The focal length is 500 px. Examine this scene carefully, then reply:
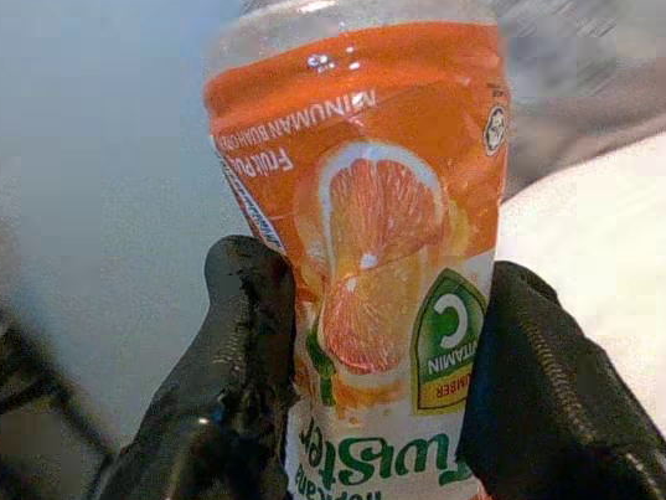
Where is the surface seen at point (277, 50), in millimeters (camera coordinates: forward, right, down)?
(67, -8, -27)

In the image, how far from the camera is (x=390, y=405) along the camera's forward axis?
74mm

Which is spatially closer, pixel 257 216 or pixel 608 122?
pixel 257 216

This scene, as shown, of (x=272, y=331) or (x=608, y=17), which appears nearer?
(x=272, y=331)

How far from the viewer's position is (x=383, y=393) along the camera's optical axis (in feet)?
0.24

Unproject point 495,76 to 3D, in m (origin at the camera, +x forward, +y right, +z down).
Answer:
(0.071, 0.023, -0.025)

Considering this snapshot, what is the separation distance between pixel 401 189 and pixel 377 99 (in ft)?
0.04

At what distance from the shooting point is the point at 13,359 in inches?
35.33

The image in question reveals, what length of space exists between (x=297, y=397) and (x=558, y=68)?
25.98 inches

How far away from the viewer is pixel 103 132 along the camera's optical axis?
33.65 inches

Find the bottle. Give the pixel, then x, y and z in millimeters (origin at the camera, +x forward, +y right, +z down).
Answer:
[368,273], at (68, 5, 3)

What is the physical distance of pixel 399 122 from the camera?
2.55 inches

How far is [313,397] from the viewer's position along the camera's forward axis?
7.6 cm

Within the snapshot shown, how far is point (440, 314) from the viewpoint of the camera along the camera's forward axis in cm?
7.1

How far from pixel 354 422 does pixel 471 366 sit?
0.02 m

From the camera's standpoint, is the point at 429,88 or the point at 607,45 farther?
the point at 607,45

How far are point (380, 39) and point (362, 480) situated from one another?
6.5cm

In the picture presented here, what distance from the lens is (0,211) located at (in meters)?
0.91
